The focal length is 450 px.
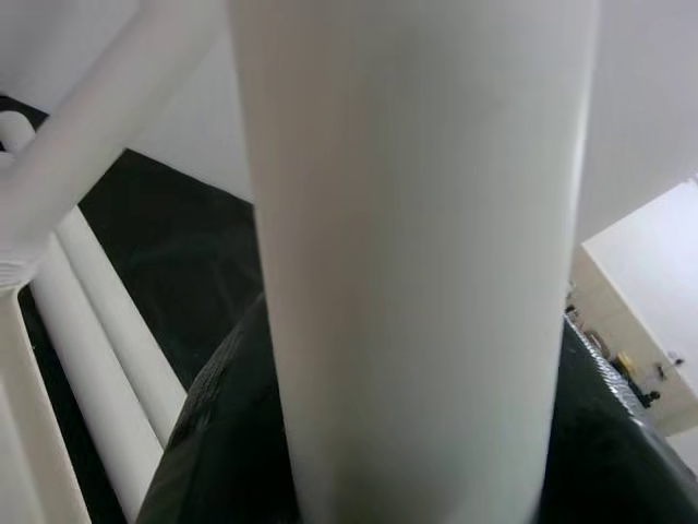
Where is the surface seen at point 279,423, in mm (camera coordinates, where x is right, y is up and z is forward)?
(-10, -22, 61)

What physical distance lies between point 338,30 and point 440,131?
0.015 m

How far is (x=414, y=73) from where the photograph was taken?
0.155ft

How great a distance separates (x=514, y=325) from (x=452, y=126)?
27mm

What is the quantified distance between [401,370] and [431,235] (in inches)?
0.73

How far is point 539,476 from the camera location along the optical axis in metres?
0.061

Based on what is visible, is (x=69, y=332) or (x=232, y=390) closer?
(x=232, y=390)

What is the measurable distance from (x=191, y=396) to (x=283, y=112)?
43 mm

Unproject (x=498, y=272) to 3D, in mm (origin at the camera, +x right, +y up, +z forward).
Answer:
(18, -1, 55)

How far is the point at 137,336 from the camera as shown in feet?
1.101

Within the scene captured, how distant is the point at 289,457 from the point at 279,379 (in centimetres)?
1.1

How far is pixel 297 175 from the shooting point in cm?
5.4

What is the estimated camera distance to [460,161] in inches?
1.98

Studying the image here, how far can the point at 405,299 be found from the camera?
0.181 feet

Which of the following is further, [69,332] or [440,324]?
[69,332]

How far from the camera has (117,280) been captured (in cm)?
35.9

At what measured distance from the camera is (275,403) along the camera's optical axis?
6.2cm

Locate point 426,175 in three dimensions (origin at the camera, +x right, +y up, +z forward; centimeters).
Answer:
(0.8, 1.0, 5.1)

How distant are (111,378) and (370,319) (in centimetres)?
30.0

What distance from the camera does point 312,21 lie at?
4.8cm

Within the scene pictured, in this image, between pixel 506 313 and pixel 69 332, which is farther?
pixel 69 332
